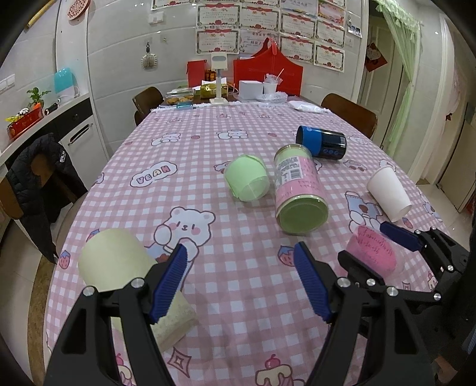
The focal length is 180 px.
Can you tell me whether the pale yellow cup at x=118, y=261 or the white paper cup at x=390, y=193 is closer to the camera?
The pale yellow cup, I think.
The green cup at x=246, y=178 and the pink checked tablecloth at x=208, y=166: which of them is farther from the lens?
The pink checked tablecloth is the farther one.
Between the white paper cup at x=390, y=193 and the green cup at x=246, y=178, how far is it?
About 10.0 inches.
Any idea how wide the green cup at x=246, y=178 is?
I'd say 2.3 inches.
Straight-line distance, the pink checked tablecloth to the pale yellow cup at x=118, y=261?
My estimate is 10.1 inches.
